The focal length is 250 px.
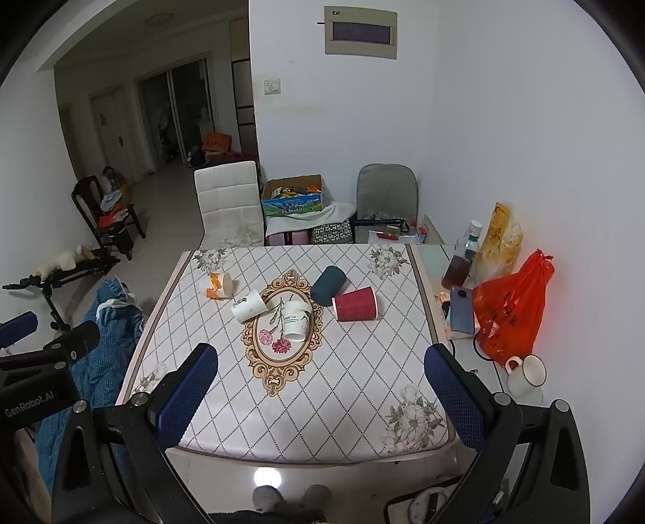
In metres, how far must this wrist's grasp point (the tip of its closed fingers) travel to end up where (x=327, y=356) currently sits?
0.49

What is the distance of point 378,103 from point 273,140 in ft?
2.12

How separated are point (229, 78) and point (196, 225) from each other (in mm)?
2572

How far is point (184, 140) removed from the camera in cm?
356.3

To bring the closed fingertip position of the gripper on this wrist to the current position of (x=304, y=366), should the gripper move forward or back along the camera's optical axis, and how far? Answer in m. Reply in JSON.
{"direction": "forward", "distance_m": 0.446}

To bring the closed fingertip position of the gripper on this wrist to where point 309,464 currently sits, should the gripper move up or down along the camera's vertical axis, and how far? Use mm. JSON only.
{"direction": "down", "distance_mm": 382}

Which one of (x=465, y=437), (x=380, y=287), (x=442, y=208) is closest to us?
(x=465, y=437)

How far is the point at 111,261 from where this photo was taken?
189.2cm

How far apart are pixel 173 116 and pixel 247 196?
147.17 inches

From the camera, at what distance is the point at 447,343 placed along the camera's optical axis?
59.6 centimetres

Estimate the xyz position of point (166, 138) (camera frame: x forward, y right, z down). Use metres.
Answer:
(3.763, -3.117, -2.754)

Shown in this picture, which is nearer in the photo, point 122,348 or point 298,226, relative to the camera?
point 122,348

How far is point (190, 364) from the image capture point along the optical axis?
86 mm

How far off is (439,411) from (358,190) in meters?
1.29

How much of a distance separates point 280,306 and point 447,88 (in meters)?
1.21

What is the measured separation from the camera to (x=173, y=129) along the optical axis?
11.919 ft

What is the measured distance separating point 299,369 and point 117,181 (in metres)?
3.99

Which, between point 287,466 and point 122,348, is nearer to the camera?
point 287,466

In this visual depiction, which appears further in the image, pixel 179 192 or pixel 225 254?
pixel 179 192

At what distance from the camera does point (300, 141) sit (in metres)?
1.30

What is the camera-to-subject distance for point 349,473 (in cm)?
89.5

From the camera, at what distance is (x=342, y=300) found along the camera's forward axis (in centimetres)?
63.7

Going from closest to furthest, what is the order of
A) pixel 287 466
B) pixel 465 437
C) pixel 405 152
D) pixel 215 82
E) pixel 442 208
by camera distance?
pixel 465 437, pixel 287 466, pixel 442 208, pixel 405 152, pixel 215 82

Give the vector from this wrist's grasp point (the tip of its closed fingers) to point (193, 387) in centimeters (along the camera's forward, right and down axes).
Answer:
(-4.6, -5.2, 0.9)

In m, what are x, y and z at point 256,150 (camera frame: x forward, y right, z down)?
(3.572, -1.036, -2.001)

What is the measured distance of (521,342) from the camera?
46.4 centimetres

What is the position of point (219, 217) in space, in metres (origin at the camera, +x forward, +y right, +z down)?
(1.449, -0.640, -0.357)
